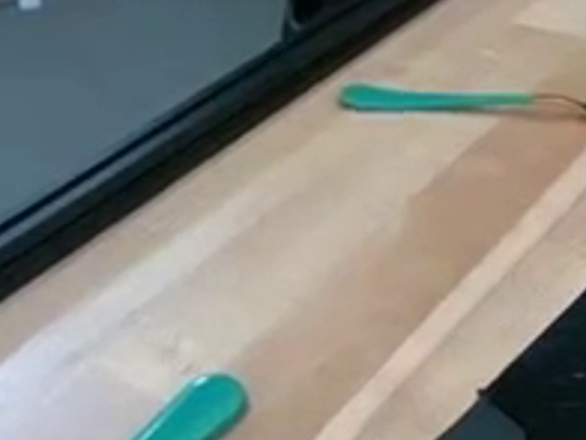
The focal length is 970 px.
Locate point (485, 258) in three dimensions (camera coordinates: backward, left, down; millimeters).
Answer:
(-357, -71, 15)

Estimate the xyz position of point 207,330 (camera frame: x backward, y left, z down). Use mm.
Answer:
(-357, 27, 38)

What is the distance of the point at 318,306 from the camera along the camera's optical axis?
0.355 m

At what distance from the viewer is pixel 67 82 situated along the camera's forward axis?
2.542m

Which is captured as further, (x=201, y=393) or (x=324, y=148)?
(x=324, y=148)

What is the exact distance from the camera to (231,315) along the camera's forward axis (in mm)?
360

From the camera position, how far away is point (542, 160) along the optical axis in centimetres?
39.9

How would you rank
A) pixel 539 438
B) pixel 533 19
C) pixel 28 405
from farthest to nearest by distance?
pixel 533 19, pixel 28 405, pixel 539 438

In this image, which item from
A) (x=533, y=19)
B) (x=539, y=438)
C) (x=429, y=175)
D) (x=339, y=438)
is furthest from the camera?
(x=533, y=19)

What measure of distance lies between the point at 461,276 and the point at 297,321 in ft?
0.196

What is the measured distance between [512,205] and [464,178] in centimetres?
2.9

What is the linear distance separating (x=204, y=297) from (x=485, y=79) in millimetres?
179

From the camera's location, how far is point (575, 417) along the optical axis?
0.070 meters

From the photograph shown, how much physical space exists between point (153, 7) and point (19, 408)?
8.504 ft

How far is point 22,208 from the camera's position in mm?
410

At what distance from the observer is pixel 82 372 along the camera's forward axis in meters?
0.354

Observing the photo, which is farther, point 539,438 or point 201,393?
point 201,393

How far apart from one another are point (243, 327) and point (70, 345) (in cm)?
5.9

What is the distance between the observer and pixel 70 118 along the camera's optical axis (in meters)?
2.375

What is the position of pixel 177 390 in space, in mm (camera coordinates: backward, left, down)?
(-337, 35, 55)

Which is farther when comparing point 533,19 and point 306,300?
point 533,19

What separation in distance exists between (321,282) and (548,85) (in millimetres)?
163

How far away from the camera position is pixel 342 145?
0.437 m
